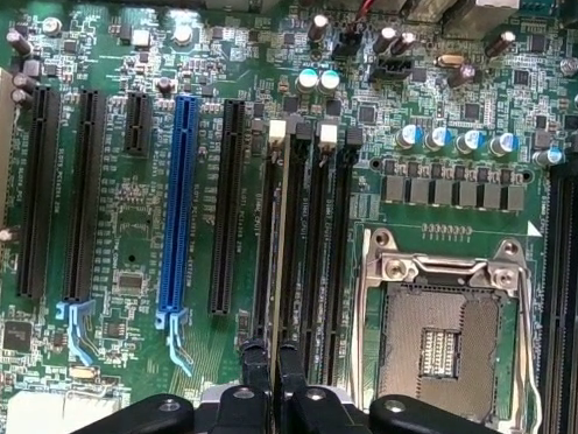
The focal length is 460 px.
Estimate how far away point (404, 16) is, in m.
0.20
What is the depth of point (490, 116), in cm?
20.0
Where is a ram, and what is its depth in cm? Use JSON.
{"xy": [276, 236], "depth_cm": 19.5}
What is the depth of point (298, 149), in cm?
19.2
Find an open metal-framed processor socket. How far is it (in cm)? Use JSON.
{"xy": [443, 341], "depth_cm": 19.6}
